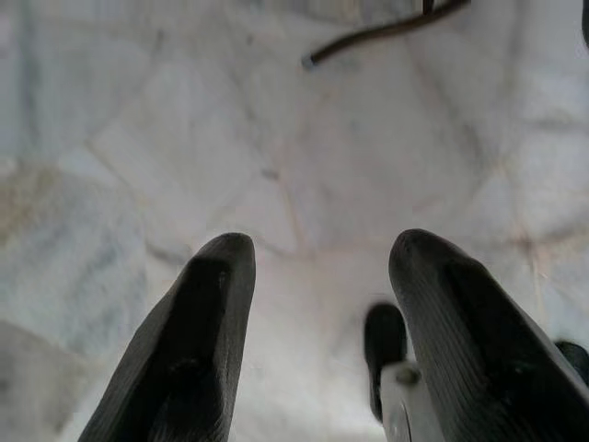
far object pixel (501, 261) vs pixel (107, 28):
Pixel (107, 28)
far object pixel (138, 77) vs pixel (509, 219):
Pixel (138, 77)
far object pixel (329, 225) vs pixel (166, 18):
Pixel (166, 18)
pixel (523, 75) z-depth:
738 millimetres
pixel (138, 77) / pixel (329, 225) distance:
532 millimetres
